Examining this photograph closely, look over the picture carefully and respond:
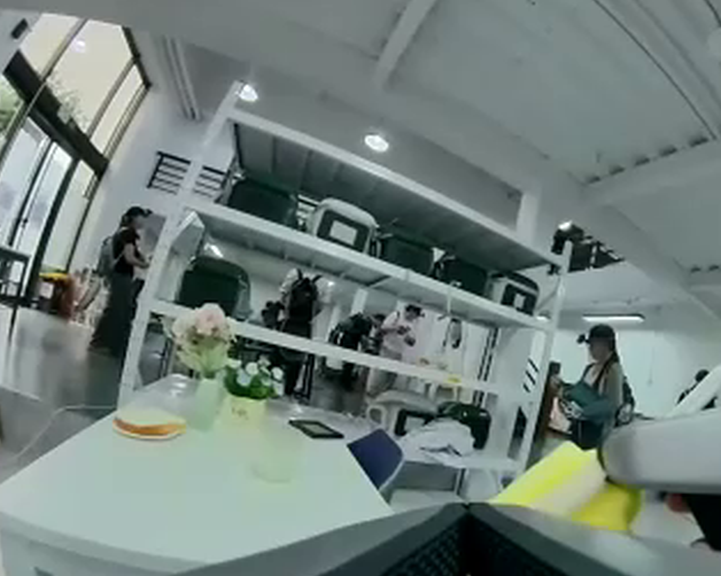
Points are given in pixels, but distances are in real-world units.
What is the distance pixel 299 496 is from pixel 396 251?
4.299 ft

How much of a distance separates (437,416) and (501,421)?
24.70 inches

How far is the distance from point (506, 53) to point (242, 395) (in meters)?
2.288

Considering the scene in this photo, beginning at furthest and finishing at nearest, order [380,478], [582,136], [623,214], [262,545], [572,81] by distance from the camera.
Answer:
[623,214], [582,136], [572,81], [380,478], [262,545]

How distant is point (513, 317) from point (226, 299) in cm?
142.2

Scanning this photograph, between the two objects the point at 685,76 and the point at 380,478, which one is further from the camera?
the point at 685,76

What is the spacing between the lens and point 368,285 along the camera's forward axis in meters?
2.154

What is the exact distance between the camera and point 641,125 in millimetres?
1763

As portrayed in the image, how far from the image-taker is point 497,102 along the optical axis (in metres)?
2.262

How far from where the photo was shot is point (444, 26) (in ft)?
6.083

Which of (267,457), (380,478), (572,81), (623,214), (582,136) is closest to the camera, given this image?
(267,457)

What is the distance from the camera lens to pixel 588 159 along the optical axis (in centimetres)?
233.5

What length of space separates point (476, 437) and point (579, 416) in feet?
2.472

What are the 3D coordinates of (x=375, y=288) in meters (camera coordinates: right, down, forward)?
(0.087, -0.001, 2.134)

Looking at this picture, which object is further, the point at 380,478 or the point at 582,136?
the point at 582,136

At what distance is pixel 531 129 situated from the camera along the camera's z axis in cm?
235.8

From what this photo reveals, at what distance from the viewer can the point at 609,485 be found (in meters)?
0.096

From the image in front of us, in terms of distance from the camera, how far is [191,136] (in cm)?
699.6

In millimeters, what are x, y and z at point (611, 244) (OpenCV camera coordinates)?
(2337, -503, 2731)

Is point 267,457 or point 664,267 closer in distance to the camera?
point 267,457

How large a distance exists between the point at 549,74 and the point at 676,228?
6.926 ft

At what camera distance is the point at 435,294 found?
5.858ft

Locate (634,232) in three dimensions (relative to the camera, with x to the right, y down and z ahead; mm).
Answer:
(2685, -667, 2773)
